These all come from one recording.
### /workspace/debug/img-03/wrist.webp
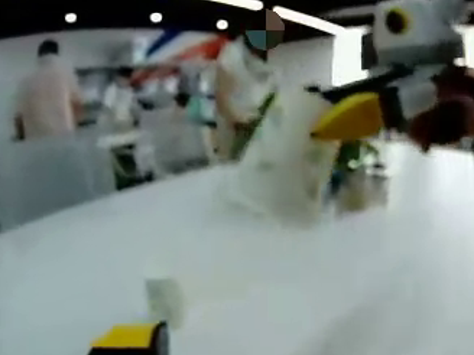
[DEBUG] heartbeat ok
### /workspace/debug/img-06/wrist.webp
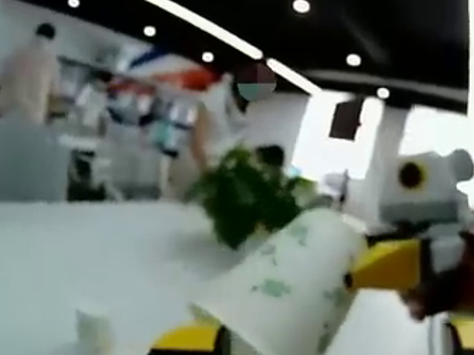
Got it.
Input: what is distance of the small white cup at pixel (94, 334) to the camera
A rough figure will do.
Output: Depth: 35 cm.
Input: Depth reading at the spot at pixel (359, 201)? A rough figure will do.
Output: About 516 cm.
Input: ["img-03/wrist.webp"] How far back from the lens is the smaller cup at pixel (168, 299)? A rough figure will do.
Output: Roughly 39 cm.
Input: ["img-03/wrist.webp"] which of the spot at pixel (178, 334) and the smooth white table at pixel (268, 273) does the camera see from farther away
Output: The smooth white table at pixel (268, 273) is farther.
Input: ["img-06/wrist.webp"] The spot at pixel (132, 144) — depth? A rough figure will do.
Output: The depth is 271 cm.
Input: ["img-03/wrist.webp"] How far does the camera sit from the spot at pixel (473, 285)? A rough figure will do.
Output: I'd say 38 cm.
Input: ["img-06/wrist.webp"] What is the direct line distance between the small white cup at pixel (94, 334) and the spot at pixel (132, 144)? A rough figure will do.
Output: 253 cm
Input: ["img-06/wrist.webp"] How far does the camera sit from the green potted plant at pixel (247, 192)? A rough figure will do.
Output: About 75 cm from the camera.
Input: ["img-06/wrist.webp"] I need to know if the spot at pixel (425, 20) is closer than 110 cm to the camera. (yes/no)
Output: No.
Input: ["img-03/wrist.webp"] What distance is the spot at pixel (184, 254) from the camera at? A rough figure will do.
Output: Approximately 63 cm.
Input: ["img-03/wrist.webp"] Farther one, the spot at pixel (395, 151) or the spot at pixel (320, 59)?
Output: The spot at pixel (320, 59) is the more distant one.
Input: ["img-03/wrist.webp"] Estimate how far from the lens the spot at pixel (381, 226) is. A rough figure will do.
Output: 67 cm or so.
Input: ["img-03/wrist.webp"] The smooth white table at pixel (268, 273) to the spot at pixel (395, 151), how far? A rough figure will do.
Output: Straight line: 135 cm.
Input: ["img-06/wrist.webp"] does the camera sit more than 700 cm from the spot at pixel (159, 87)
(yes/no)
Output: No.
